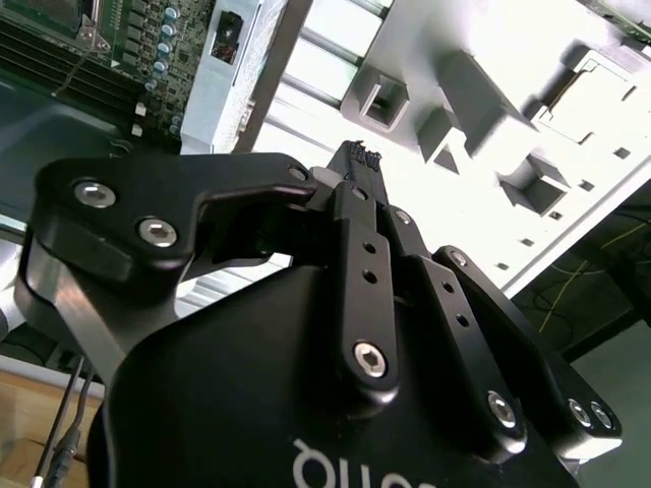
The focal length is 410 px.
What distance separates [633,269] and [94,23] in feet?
5.94

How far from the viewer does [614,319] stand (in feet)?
5.47

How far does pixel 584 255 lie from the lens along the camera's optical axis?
1422mm

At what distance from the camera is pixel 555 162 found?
0.37 metres

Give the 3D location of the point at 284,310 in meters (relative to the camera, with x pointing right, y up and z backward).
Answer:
(-0.008, -0.013, -0.080)

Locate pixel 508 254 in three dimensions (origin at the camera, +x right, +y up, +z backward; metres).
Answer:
(0.205, -0.013, -0.446)

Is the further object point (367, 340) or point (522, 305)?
point (522, 305)

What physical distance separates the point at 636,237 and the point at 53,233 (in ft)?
5.76

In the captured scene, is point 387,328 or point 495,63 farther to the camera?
point 495,63

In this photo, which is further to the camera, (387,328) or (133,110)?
(133,110)

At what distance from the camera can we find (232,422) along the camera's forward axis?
0.06 m

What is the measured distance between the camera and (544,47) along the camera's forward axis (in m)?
0.31

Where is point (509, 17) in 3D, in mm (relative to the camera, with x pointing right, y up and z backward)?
(138, 167, -296)

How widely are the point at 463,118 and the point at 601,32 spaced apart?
149 millimetres

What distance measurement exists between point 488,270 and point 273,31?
344 millimetres

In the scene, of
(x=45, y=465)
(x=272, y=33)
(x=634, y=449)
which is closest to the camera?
(x=272, y=33)

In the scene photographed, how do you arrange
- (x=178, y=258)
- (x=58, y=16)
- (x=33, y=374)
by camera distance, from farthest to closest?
(x=33, y=374) → (x=58, y=16) → (x=178, y=258)

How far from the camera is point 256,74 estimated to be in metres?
0.28

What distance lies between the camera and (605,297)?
158.7 centimetres

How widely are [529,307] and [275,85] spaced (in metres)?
1.64

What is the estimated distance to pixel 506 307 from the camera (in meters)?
0.12

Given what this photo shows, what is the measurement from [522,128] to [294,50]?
0.20m

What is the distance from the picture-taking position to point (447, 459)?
0.228 feet
